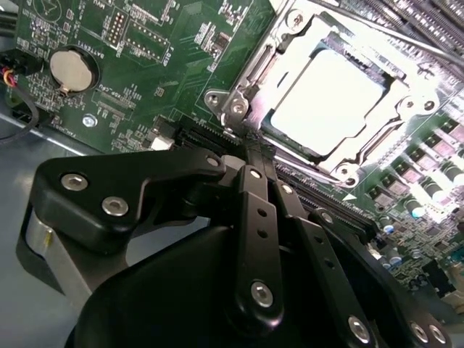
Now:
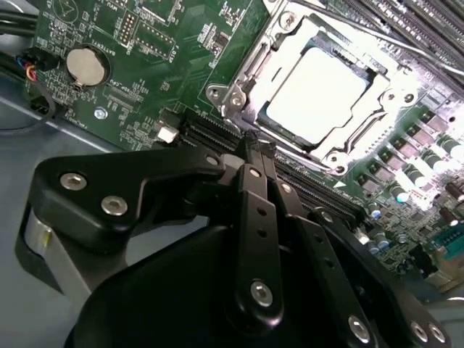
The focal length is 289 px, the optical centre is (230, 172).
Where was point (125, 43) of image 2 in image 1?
[115, 44]
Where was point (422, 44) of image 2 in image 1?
[446, 46]
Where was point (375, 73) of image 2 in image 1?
[392, 78]
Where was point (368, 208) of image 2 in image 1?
[380, 222]
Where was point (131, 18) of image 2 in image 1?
[121, 17]
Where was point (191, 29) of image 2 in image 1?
[187, 29]
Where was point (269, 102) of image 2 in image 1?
[274, 110]
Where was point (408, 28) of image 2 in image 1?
[432, 28]
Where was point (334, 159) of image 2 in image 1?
[344, 171]
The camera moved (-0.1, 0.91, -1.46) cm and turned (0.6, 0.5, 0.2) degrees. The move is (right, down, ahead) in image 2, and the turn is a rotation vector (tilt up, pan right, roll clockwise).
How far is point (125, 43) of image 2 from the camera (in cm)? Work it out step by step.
In image 1: (115, 44)
Lens distortion: small
With the camera's turn undone = (115, 44) rotated by (-0.6, -0.5, -0.2) degrees = (112, 48)
Shift in x = 112 − 125 = -13 px
Pixels from centre = 112 − 230 = -118 px
Depth = (focal length × move right − pixels from centre × move ahead) ÷ shift = (289 × (-0.1) − (-118) × (-1.46)) ÷ (-13) = (-28.9 − 172.28) ÷ (-13) = -201.18 ÷ (-13) = 15.5 cm
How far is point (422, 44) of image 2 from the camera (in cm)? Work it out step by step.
In image 1: (446, 46)
Lens distortion: small
With the camera's turn undone = (446, 46) rotated by (-0.6, -0.5, -0.2) degrees = (441, 50)
Shift in x = 441 − 422 = 19 px
Pixels from centre = 441 − 230 = 211 px
Depth = (focal length × move right − pixels from centre × move ahead) ÷ shift = (289 × (-0.1) − 211 × (-1.46)) ÷ 19 = (-28.9 − (-308.06)) ÷ 19 = 279.16 ÷ 19 = 14.7 cm
